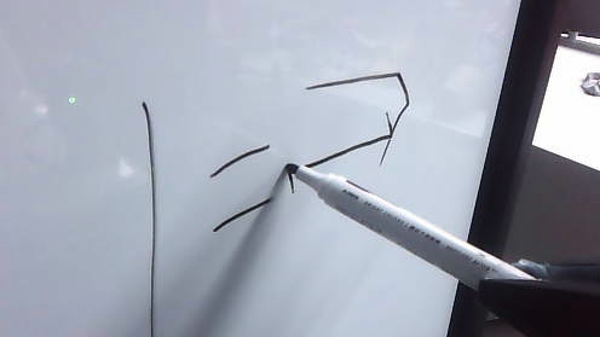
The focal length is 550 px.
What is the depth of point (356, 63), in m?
0.27
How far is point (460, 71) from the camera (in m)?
0.34
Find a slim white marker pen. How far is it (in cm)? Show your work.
Location: (405, 230)
Edges: (287, 169), (495, 278)
Size in the image = √((495 - 287)² + (278 - 169)²) = 235 px
True size ≈ 10.8 cm
Depth = focal length · true size / size in the image = 550 · 10.8 / 235 = 25.3 cm
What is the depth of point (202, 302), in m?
0.26
